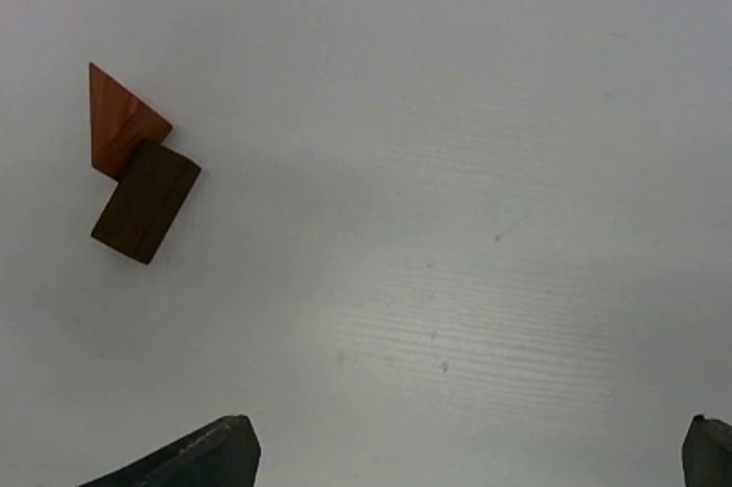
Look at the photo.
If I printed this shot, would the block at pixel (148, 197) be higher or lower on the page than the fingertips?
higher
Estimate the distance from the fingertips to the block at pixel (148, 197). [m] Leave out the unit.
0.288
